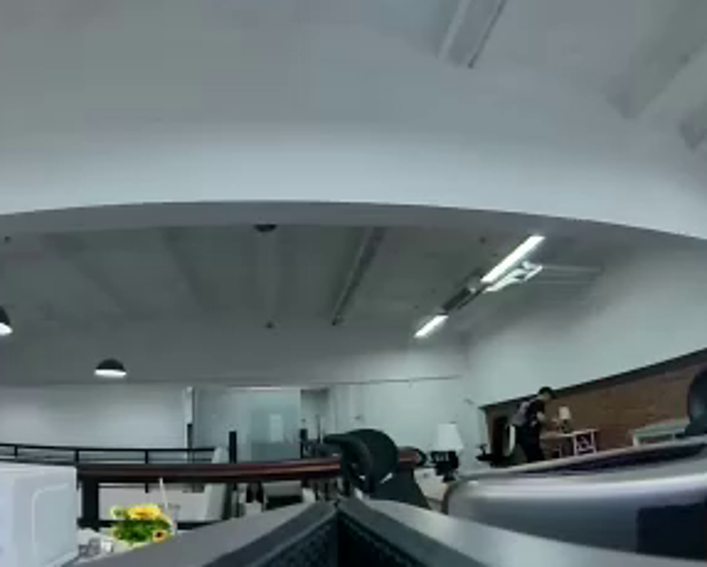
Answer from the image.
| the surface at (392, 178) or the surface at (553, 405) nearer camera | surface at (392, 178) |
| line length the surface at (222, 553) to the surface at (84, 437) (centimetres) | 664 |
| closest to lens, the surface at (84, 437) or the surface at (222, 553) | surface at (222, 553) |
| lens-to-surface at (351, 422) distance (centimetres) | 549 |
